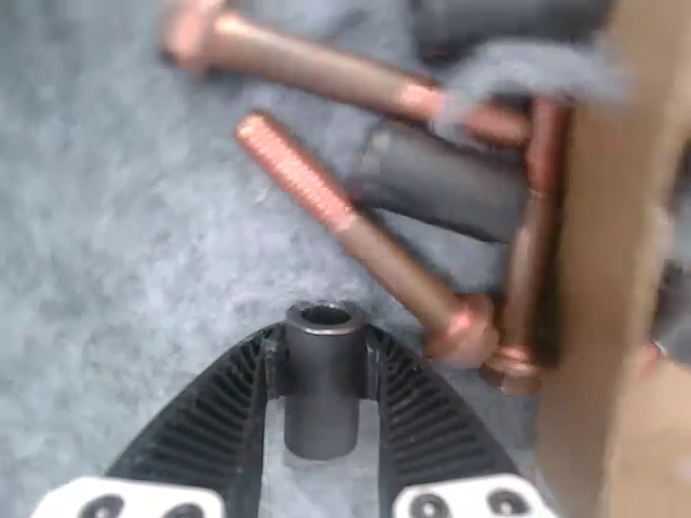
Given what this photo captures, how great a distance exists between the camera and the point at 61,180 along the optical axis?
0.11 m

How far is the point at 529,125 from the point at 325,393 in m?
0.08

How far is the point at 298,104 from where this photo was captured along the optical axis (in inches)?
4.40

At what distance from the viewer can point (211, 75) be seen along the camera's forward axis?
10.7 cm

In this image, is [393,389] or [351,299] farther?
[351,299]

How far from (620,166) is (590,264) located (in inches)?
0.87

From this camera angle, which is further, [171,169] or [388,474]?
[171,169]

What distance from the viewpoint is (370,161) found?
0.348 ft

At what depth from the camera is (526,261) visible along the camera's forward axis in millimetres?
120

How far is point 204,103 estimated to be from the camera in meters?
0.11

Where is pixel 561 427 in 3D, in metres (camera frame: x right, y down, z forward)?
(0.052, 0.042, 0.122)

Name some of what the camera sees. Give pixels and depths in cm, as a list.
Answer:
- cardboard box wall [599,270]: 10.0 cm
- copper bolt [362,240]: 11.4 cm
- short dark sleeve [322,378]: 11.1 cm

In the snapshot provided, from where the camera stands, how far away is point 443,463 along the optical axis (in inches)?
3.33

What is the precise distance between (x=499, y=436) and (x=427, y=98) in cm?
9.7

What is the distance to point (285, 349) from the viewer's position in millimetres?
115

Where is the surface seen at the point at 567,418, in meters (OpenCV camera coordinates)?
(0.051, 0.038, 0.119)

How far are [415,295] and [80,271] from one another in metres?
0.08

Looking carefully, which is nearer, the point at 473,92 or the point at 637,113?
the point at 637,113
